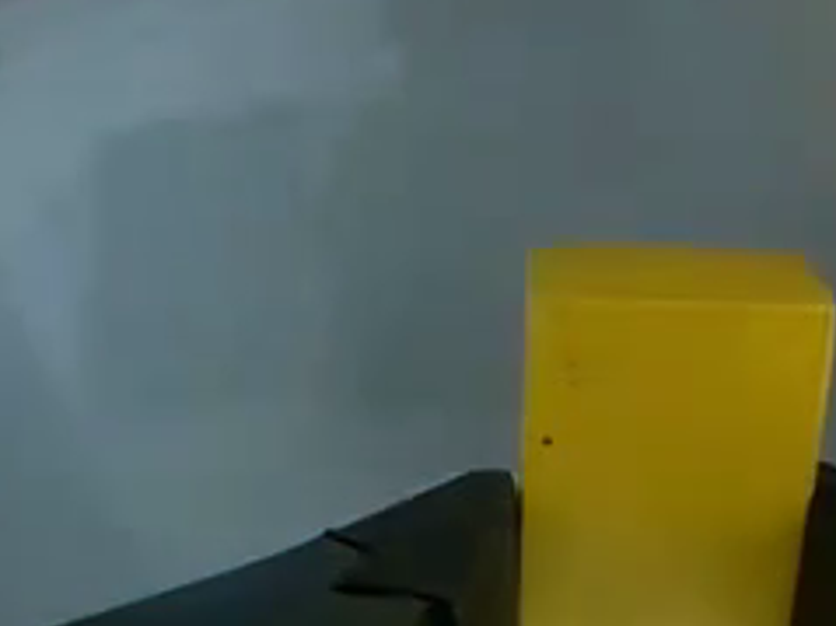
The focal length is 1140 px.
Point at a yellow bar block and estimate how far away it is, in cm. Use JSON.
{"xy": [676, 333], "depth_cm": 9.2}
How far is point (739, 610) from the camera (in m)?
0.10
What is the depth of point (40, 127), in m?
0.13
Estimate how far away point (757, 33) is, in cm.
13.3
